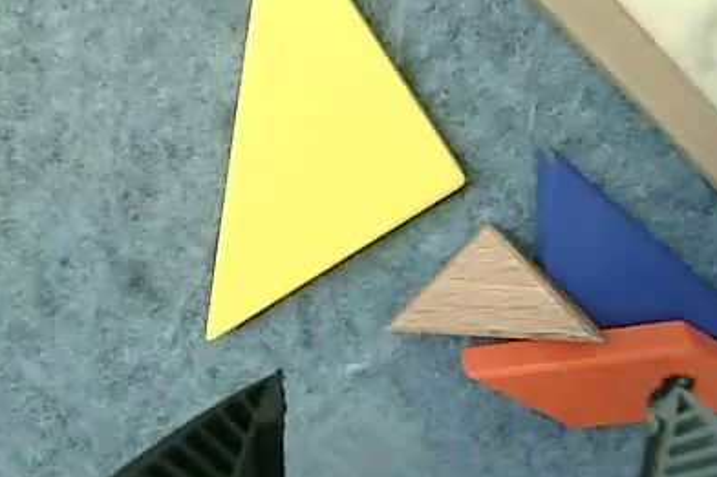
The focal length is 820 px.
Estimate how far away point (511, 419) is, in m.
0.199
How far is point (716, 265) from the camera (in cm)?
18.4
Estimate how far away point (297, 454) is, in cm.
20.4
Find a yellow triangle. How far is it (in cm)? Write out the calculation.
Location: (317, 134)
Opposite edges: (237, 112), (442, 140)
Span in pixels = √((442 − 237)² + (140 − 112)²) = 207 px
Physical span ≈ 4.1 cm
Distance from the camera = focal length × physical span ÷ span in pixels = 820 × 4.1 ÷ 207 = 16.2 cm
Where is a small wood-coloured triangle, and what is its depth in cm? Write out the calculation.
Location: (494, 293)
Opposite edges: (495, 337), (502, 234)
Span in pixels = √((502 − 495)² + (337 − 234)²) = 103 px
Physical span ≈ 2.2 cm
Distance from the camera = focal length × physical span ÷ span in pixels = 820 × 2.2 ÷ 103 = 17.5 cm
